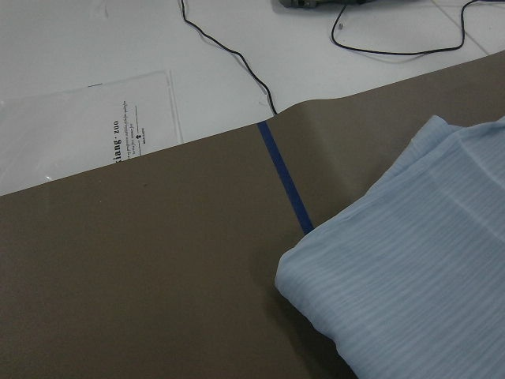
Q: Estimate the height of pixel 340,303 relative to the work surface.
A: 2.1 cm.
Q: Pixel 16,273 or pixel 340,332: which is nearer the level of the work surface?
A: Pixel 16,273.
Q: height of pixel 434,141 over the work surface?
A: 1.5 cm.
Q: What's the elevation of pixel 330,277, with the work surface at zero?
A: 1.8 cm.
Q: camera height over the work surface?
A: 30.1 cm.
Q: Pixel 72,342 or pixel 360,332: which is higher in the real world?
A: Pixel 360,332.
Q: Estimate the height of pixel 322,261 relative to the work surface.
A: 1.7 cm.
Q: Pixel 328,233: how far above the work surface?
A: 1.6 cm.
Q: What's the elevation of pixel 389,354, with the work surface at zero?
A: 1.7 cm.
